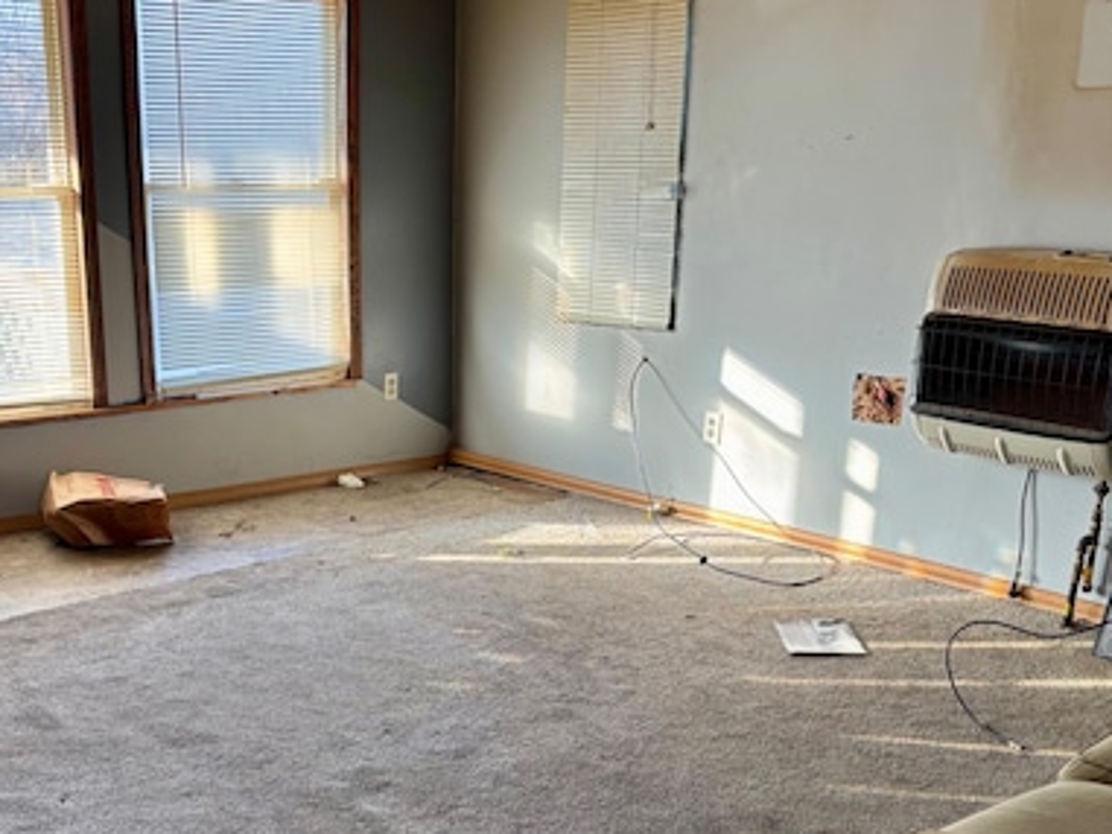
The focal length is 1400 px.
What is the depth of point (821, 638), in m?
3.859
